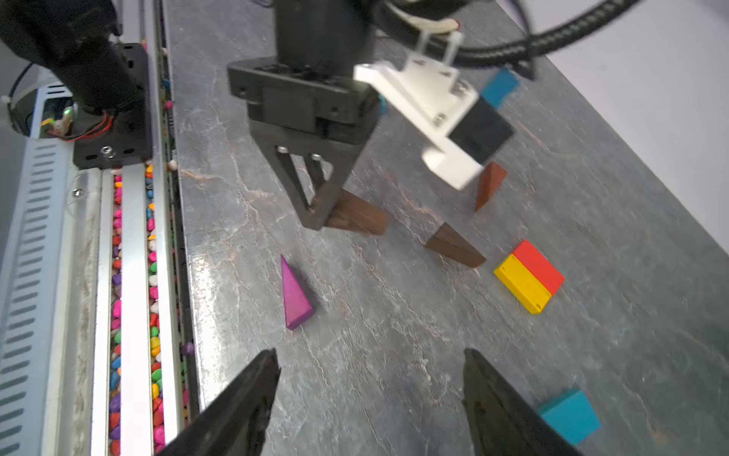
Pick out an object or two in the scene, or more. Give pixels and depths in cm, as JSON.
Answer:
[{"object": "yellow brick", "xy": [520, 288], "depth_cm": 28.9}, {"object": "red brick", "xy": [538, 266], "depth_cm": 30.6}]

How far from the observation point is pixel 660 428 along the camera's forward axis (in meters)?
0.26

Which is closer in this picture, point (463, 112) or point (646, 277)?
point (463, 112)

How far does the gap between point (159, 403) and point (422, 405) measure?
22.8 centimetres

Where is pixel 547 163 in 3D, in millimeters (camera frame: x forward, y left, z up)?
(408, -293, 90)

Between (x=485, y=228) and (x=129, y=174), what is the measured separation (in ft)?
1.44

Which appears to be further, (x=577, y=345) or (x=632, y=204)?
(x=632, y=204)

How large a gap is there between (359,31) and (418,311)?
9.41 inches

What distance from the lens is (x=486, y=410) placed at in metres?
0.08

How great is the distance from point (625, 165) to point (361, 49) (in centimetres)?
53.9

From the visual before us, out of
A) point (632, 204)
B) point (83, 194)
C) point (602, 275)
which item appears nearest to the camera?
point (83, 194)

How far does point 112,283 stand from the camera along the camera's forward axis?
0.25 meters

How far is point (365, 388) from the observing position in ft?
0.78

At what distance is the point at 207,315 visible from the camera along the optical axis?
24.4 centimetres

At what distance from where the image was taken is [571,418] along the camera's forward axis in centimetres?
24.2

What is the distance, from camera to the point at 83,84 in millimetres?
277

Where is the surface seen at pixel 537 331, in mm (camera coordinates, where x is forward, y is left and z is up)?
(287, -195, -113)

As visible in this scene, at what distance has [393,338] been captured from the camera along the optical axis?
0.26 metres
